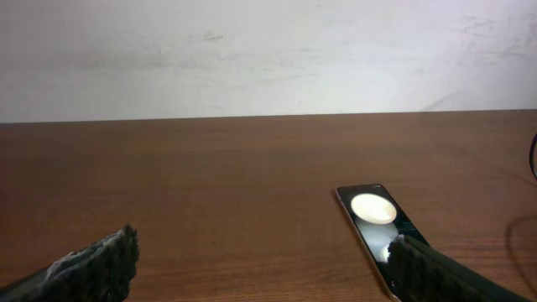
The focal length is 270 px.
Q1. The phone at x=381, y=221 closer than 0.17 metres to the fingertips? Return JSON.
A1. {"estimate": false}

